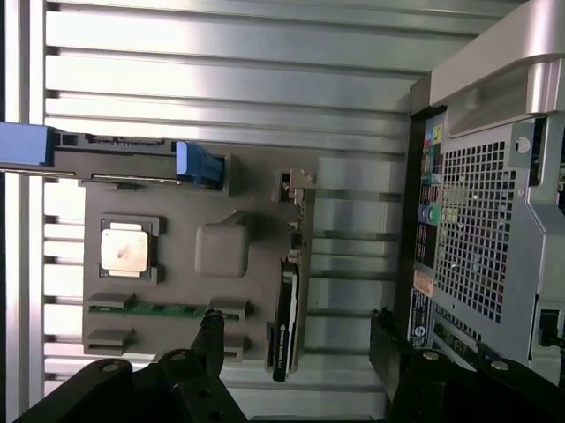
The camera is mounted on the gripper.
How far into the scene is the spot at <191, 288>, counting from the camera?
That's 33.7 cm.

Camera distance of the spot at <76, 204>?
Maybe 33.4 cm.

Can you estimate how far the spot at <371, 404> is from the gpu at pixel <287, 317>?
Somewhere around 17.4 cm.

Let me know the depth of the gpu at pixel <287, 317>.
It's roughly 26.5 cm from the lens.

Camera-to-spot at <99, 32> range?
That's 32.5 cm.

